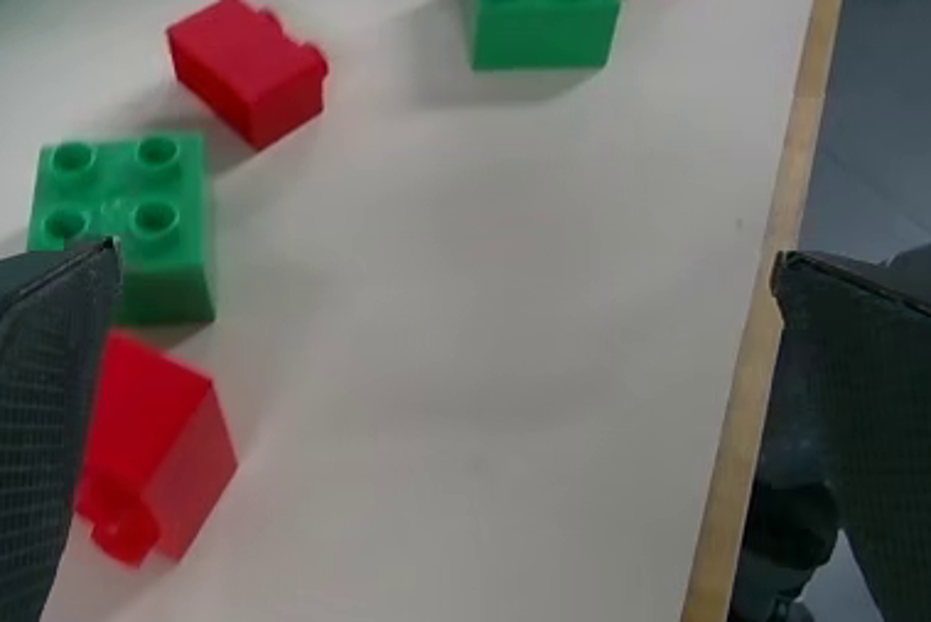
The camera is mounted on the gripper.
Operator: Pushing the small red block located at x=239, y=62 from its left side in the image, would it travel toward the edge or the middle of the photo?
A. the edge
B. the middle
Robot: B. the middle
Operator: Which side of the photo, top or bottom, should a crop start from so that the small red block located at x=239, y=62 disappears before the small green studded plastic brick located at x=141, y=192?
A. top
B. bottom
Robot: A. top
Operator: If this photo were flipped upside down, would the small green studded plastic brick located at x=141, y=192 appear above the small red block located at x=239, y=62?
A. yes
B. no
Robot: A. yes
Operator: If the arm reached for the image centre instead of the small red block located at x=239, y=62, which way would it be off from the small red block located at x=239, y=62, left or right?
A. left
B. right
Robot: B. right
